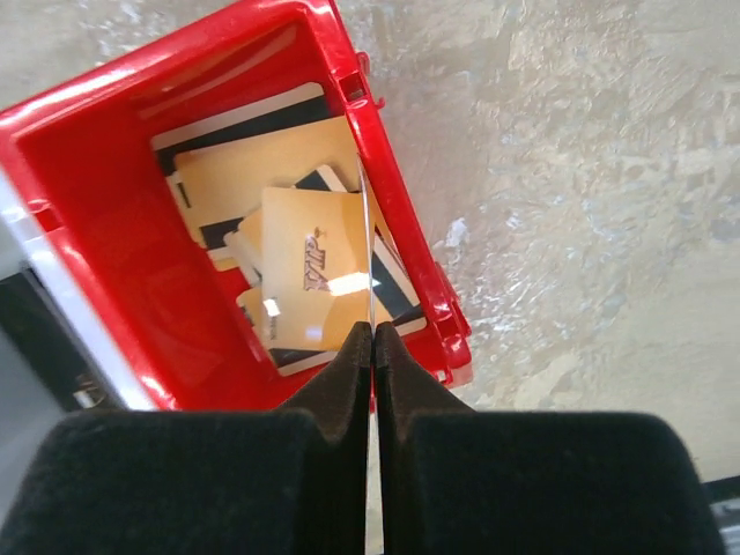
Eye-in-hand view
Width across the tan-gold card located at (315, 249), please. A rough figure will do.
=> approximately 2 inches
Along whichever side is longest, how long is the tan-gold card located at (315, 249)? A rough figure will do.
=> approximately 3 inches
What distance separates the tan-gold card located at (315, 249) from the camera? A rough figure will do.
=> approximately 9 inches
